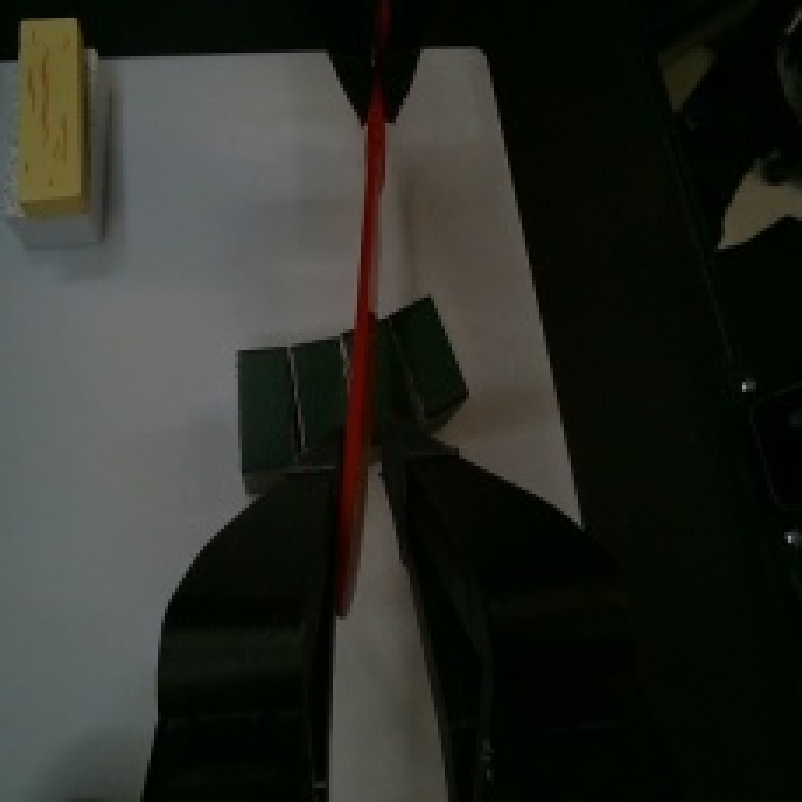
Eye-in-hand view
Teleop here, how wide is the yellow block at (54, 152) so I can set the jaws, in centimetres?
I'd estimate 3.0 centimetres.
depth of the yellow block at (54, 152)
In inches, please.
Its depth is about 10.1 inches.
